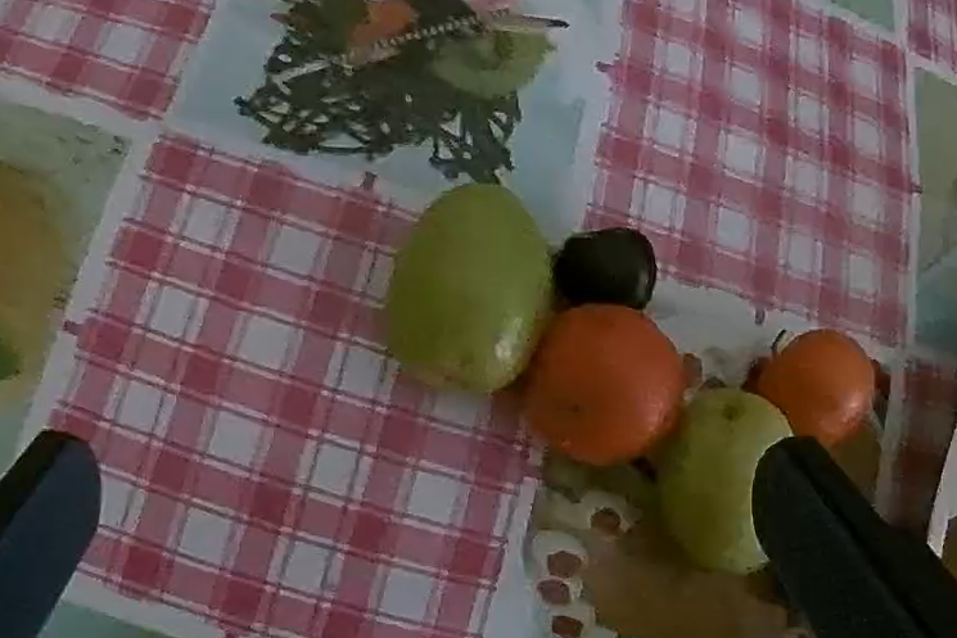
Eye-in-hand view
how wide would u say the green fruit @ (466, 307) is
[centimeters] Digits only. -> 3.7
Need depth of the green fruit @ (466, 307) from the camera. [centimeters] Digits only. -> 17.6
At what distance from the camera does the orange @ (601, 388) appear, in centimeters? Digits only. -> 17.4
